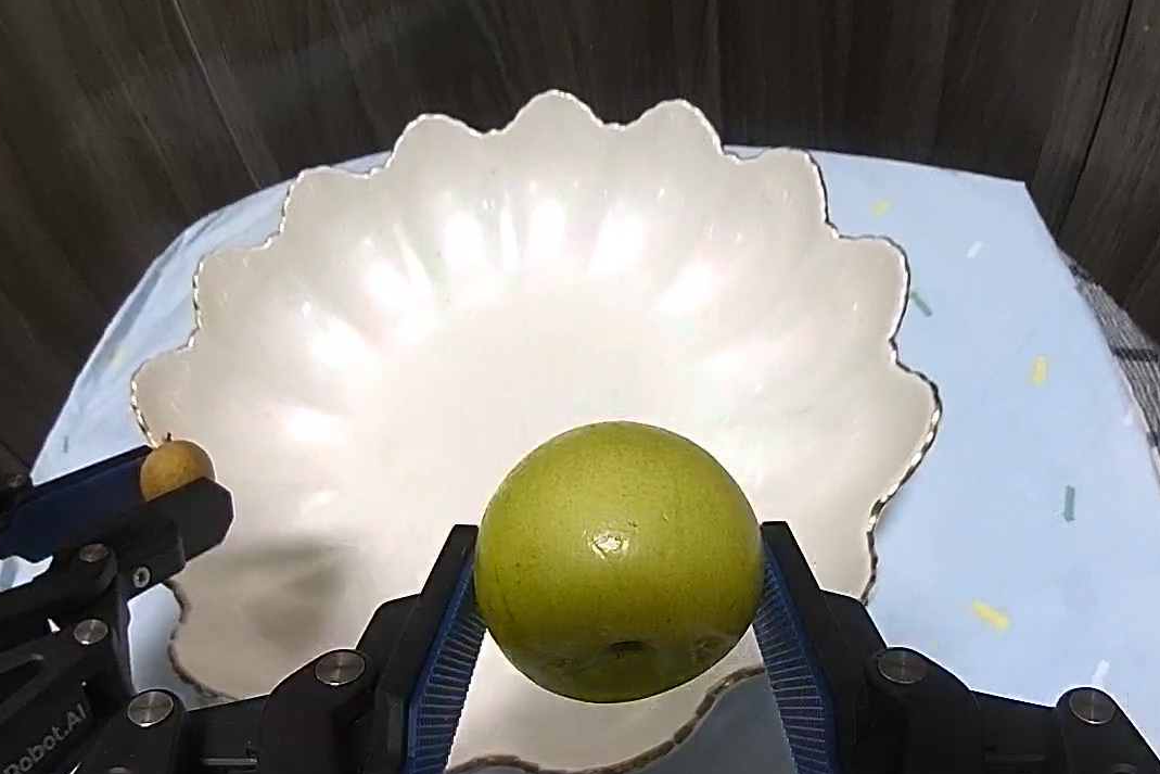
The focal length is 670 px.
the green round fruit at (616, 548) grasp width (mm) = 45
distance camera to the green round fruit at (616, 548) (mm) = 91
